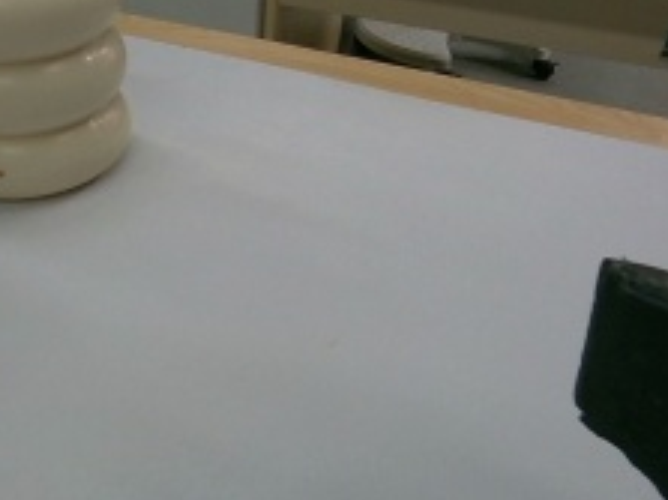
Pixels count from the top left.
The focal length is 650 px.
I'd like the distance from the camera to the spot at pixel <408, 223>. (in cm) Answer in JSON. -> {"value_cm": 30.1}
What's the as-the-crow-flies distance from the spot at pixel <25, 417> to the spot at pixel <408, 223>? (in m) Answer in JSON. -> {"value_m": 0.181}
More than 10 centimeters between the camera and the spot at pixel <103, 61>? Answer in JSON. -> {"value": true}
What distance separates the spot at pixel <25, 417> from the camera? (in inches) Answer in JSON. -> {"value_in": 7.4}
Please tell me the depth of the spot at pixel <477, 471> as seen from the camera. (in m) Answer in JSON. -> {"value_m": 0.200}
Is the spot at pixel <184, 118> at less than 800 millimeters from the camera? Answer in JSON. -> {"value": true}
